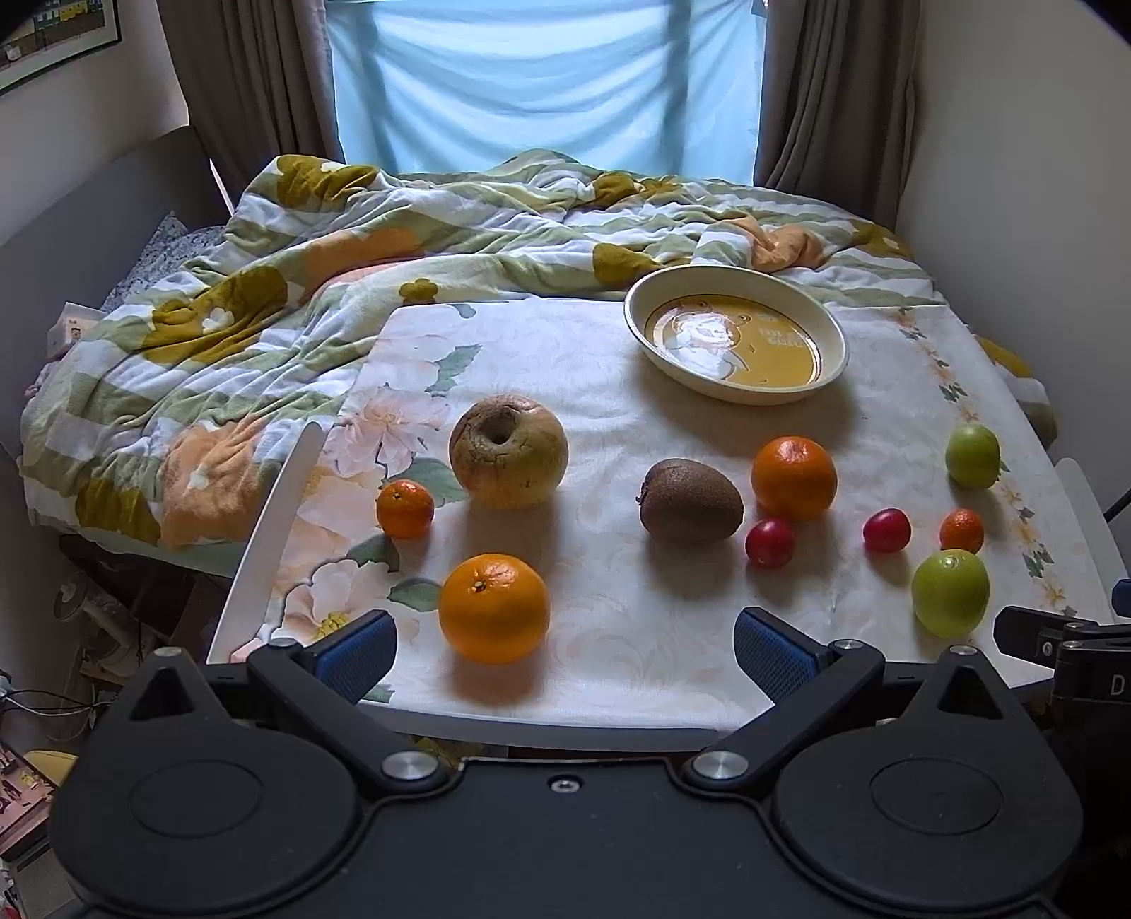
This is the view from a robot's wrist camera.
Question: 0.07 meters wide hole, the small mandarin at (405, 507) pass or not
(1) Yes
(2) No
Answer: (1)

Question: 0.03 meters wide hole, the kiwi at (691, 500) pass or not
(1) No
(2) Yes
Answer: (1)

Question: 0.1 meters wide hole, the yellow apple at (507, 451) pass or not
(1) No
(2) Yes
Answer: (2)

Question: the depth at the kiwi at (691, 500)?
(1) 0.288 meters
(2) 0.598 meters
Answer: (1)

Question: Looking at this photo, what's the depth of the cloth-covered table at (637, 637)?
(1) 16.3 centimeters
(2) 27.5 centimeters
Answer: (2)

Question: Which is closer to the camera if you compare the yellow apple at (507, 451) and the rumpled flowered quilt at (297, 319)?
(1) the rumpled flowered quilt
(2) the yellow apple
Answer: (2)

